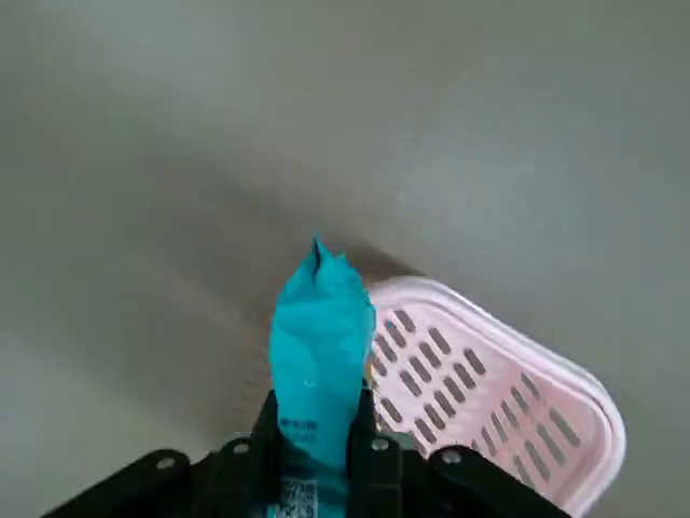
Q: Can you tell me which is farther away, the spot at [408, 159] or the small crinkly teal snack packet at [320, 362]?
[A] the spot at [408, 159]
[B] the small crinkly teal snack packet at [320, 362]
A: A
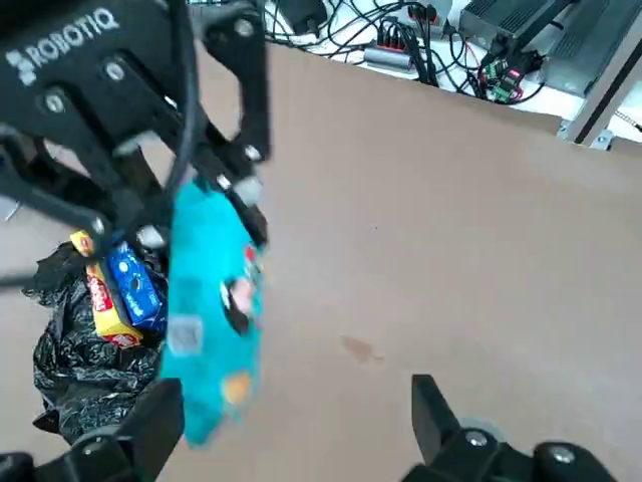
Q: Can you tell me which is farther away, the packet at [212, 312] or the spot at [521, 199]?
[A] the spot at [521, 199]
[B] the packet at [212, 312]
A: A
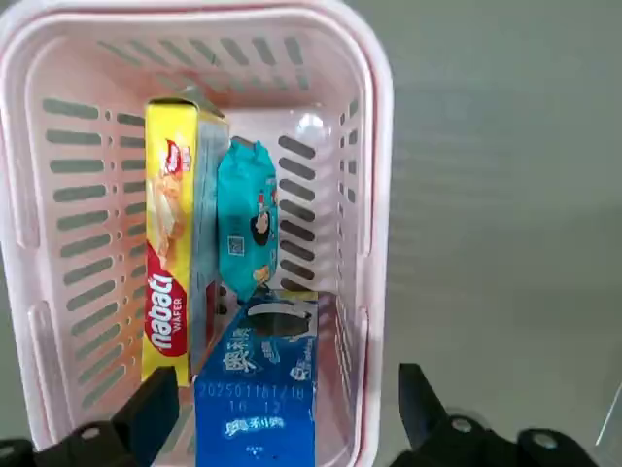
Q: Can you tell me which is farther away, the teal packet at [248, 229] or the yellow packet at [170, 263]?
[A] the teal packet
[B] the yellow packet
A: A
